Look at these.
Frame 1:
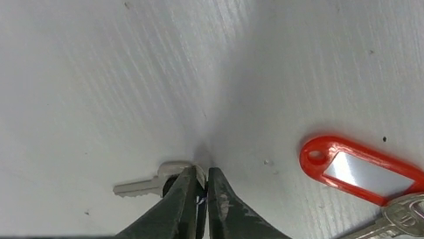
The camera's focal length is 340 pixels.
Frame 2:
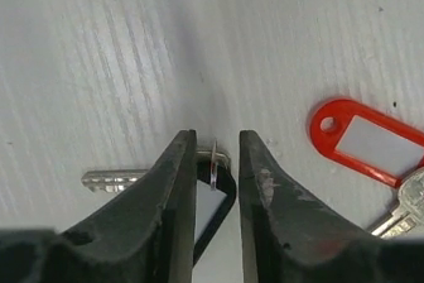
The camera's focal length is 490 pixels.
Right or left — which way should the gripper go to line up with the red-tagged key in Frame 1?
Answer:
right
